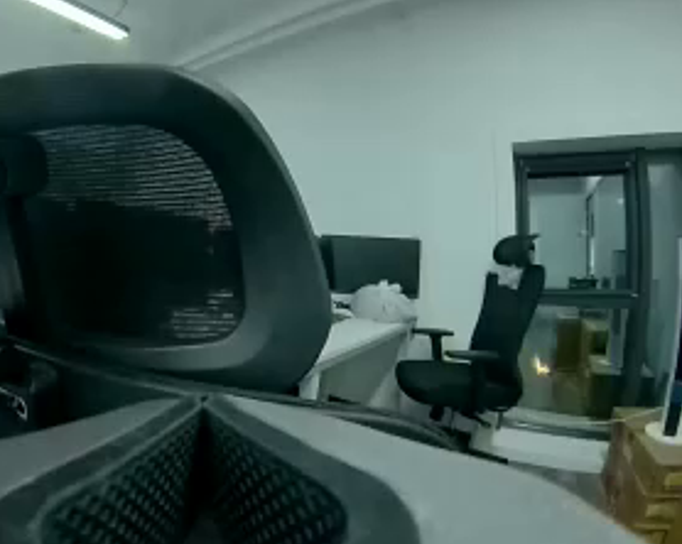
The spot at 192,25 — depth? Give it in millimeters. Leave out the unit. 2724
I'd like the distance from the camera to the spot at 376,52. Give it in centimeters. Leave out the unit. 237.9
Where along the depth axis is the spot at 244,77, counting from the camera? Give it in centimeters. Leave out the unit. 286.1
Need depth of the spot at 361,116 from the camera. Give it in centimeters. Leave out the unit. 246.5
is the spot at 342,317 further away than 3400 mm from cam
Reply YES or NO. NO
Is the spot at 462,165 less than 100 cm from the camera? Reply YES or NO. NO
